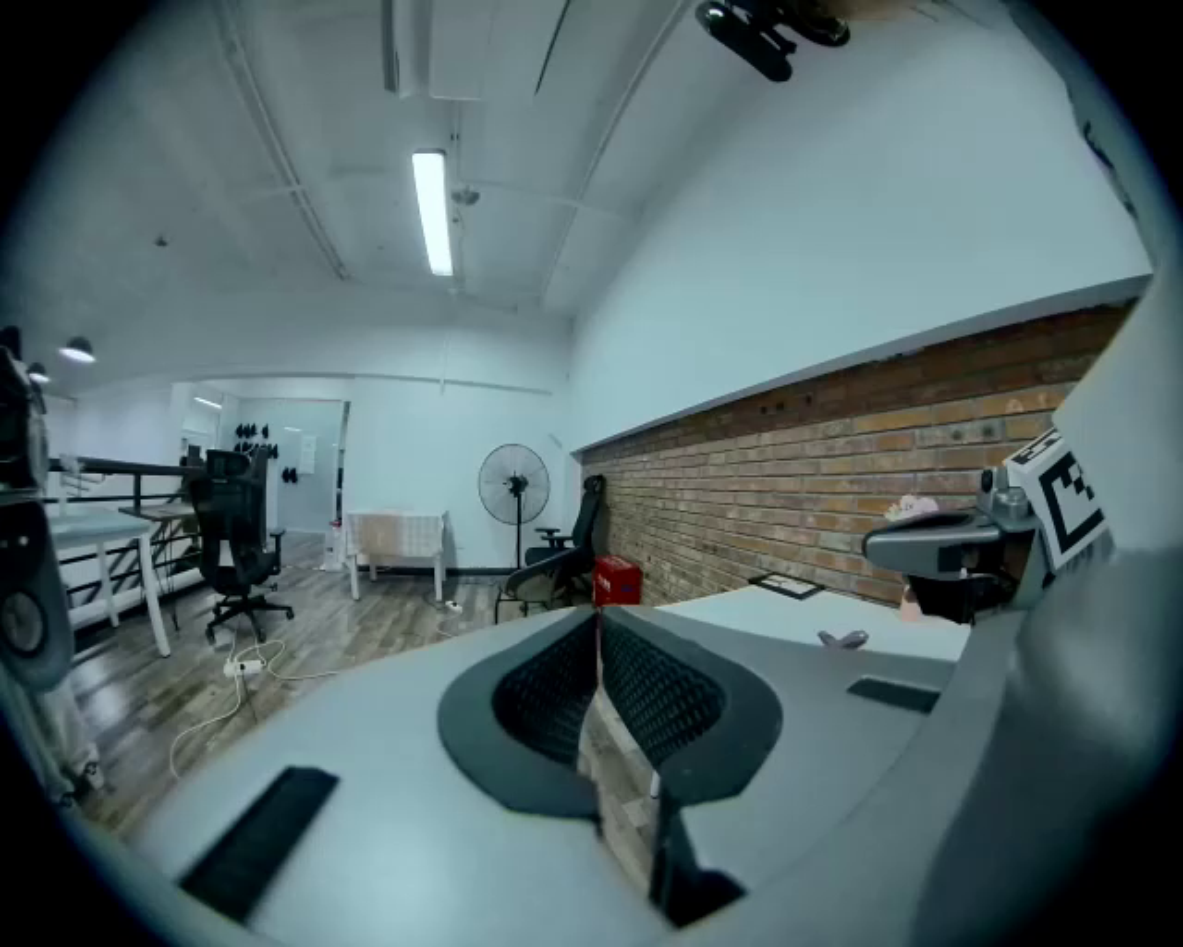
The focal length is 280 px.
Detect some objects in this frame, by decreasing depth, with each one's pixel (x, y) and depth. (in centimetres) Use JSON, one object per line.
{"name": "black pedestal fan", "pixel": [512, 479], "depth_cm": 262.2}
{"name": "small white table", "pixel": [407, 533], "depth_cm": 201.5}
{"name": "red box", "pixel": [616, 581], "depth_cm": 168.7}
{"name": "black mesh office chair", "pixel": [551, 570], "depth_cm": 153.5}

